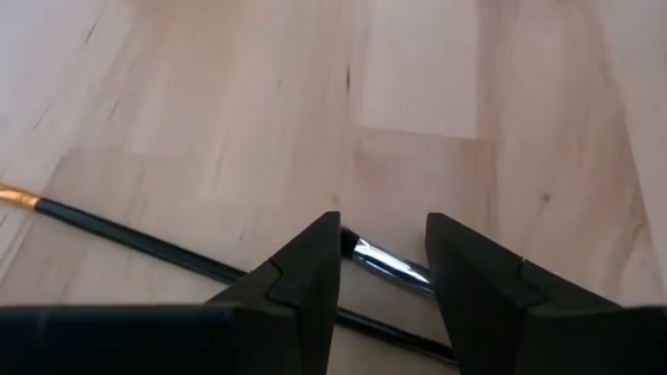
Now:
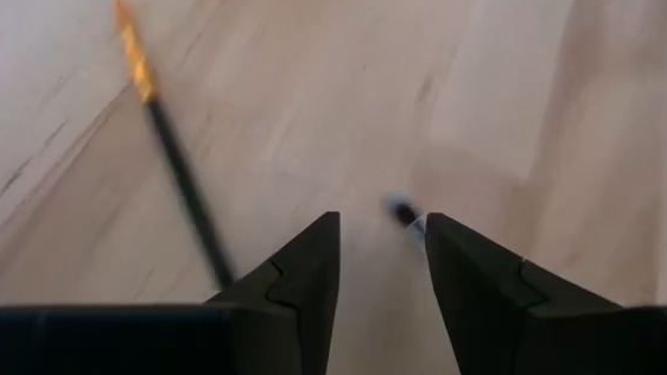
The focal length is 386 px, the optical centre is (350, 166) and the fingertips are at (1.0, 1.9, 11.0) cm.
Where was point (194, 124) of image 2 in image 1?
[125, 187]
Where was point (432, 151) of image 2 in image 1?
[368, 135]
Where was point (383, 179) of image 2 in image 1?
[326, 178]
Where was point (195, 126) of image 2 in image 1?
[127, 188]
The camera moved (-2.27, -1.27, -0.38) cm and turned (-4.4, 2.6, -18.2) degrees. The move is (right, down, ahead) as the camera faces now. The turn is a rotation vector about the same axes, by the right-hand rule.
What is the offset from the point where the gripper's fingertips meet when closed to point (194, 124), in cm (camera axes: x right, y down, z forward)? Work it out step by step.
In image 1: (125, 187)
Lens distortion: small
Without the rotation = (125, 187) rotated by (4.4, -2.6, 18.2) degrees = (109, 81)
Shift in x = 109 − 194 = -85 px
Pixels from centre = 109 − 350 = -241 px
Depth = (focal length × move right − pixels from centre × move ahead) / shift = (386 × (-2.27) − (-241) × (-0.38)) / (-85) = (-876.22 − 91.58) / (-85) = -967.8 / (-85) = 11.4 cm
Right of the camera = (x − centre x) × depth / focal length = (194 − 350) × 11.4 / 386 = -4.6 cm
Down from the camera = (y − centre y) × depth / focal length = (124 − 166) × 11.4 / 386 = -1.2 cm
Offset = (right, down, depth) − fingertips = (-4.6, -1.2, 11.4) − (1.0, 1.9, 11.0) = (-5.6, -3.1, 0.4) cm
If I closed now, would that point be between the fingertips? no
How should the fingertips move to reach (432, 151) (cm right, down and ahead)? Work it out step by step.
In image 1: (368, 135)
Lens distortion: small
Without the rotation = (368, 135) rotated by (4.4, -2.6, 18.2) degrees = (364, 110)
Shift in x = 364 − 432 = -68 px
Pixels from centre = 364 − 350 = 14 px
Depth = (focal length × move right − pixels from centre × move ahead) / shift = (386 × (-2.27) − 14 × (-0.38)) / (-68) = (-876.22 − (-5.32)) / (-68) = -870.9 / (-68) = 12.8 cm
Right of the camera = (x − centre x) × depth / focal length = (432 − 350) × 12.8 / 386 = 2.7 cm
Down from the camera = (y − centre y) × depth / focal length = (151 − 166) × 12.8 / 386 = -0.5 cm
Offset = (right, down, depth) − fingertips = (2.7, -0.5, 12.8) − (1.0, 1.9, 11.0) = (1.7, -2.4, 1.8) cm
If I closed now, would that point be between the fingertips? no
